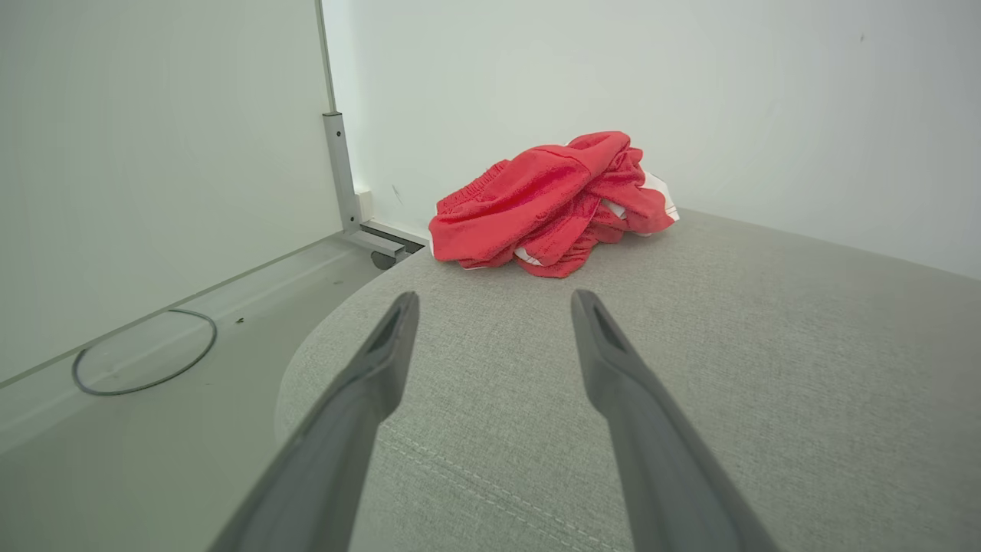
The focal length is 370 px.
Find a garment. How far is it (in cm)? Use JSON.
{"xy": [552, 202], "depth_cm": 31.9}
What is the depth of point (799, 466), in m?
0.209
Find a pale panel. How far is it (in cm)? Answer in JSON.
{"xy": [154, 154], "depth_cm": 63.8}
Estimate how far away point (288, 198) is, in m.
0.897
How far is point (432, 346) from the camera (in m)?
0.293
